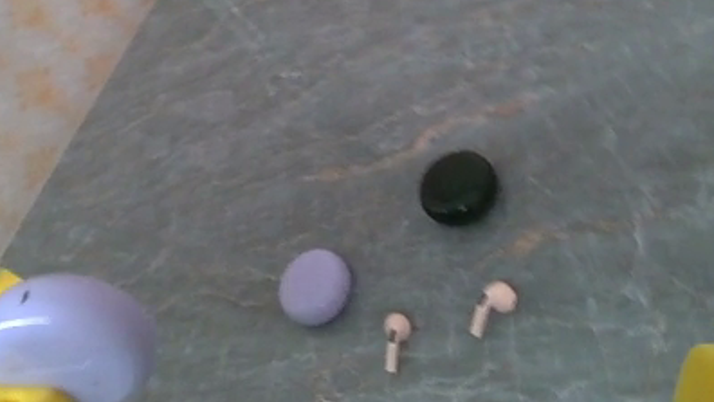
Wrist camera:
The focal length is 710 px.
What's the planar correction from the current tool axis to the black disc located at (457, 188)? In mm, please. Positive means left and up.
-81, -156
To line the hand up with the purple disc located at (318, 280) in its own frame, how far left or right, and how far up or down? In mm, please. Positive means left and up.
3, -217
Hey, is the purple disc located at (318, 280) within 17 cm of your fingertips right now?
no
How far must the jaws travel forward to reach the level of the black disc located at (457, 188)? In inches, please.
11.6
